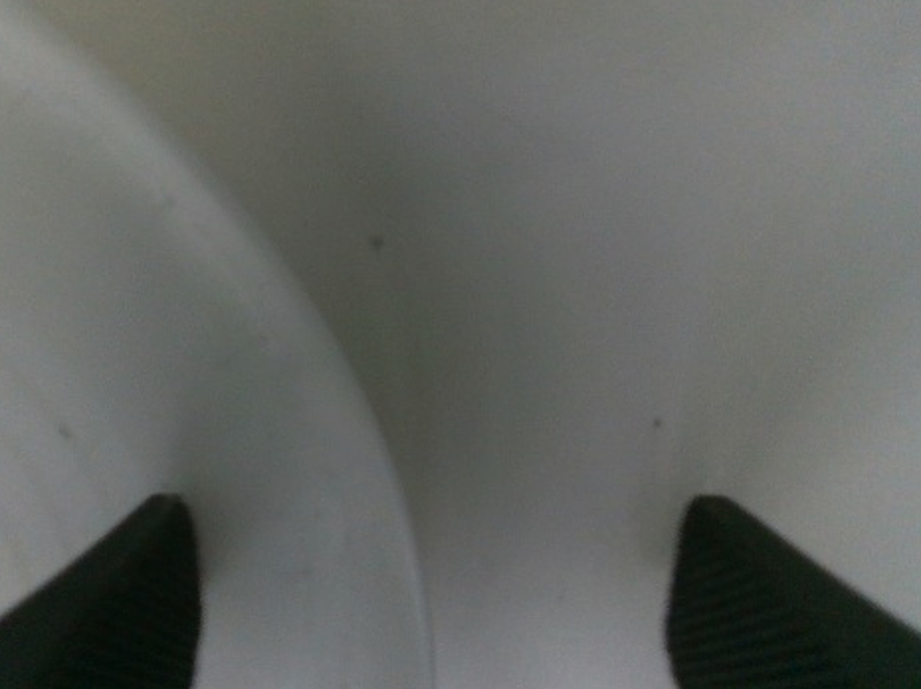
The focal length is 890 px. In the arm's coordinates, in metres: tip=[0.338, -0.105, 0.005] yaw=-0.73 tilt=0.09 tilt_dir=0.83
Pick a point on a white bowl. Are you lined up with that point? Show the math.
White bowl: pixel (10, 412)
Where the gripper would land: (424, 549)
Offset right in the image ~ -0.057 m
Offset up in the image ~ 0.020 m
Image right, in the arm's axes = (cos(yaw), sin(yaw)) = (cos(-0.73), sin(-0.73)) = (0.745, -0.667)
Image up, in the arm's axes = (-sin(yaw), cos(yaw)) = (0.667, 0.745)
Move = offset right * image right + offset up * image up = -0.057 * (0.745, -0.667) + 0.020 * (0.667, 0.745) = (-0.029, 0.053) m
Target = tip + move = (0.338, -0.105) + (-0.029, 0.053) = (0.309, -0.052) m
Length of the move = sqrt((-0.029)**2 + 0.053**2) = 0.060 m
Lined up (within 0.02 m)? 0.060 >= 0.02, so no
